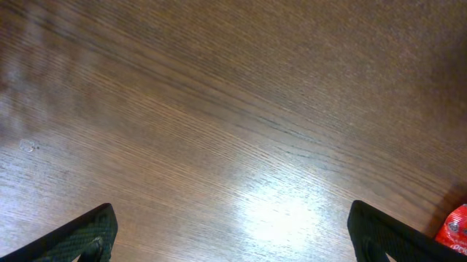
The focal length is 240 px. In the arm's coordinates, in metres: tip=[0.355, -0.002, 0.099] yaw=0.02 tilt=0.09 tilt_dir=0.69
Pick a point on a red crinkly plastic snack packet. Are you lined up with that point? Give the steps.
Red crinkly plastic snack packet: at (451, 236)
Spot straight below the gripper: (224, 120)
Gap right in the image ≈ 0.236 m
Gap up in the image ≈ -0.129 m
Image right, in the arm's axes = (cos(yaw), sin(yaw)) = (cos(0.02), sin(0.02)) = (1.000, 0.020)
Image up, in the arm's axes = (-sin(yaw), cos(yaw)) = (-0.020, 1.000)
Move = gap right × image right + gap up × image up = 0.236 × (1.000, 0.020) + (-0.129) × (-0.020, 1.000) = (0.239, -0.124) m
Target = tip + move = (0.355, -0.002) + (0.239, -0.124) = (0.594, -0.126) m
Length of the move = √(0.239² + (-0.124)²) = 0.269 m
Lined up (within 0.02 m)? 0.269 ≥ 0.02, so no
